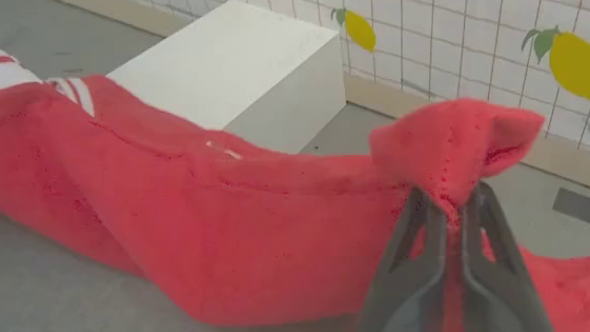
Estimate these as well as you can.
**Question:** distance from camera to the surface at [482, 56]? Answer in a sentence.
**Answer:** Relative to the camera, the surface at [482, 56] sits at a depth of 0.695m.

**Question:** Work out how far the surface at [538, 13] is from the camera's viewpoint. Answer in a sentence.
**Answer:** The range from the camera to the surface at [538, 13] is 0.600m.

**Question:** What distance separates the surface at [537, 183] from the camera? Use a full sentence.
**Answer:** The distance between the camera and the surface at [537, 183] comes out to 0.744m.

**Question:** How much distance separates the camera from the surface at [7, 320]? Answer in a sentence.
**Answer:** Looking through the camera, the surface at [7, 320] is about 0.261m away.

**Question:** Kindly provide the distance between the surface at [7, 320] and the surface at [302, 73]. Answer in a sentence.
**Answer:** The distance separating the surface at [7, 320] and the surface at [302, 73] is roughly 0.593m.

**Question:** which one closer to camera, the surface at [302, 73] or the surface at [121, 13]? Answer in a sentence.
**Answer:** Of the surface at [121, 13] and the surface at [302, 73], the one nearer the lens is the surface at [302, 73].

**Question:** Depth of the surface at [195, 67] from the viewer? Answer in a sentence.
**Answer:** Relative to the camera, the surface at [195, 67] sits at a depth of 0.814m.

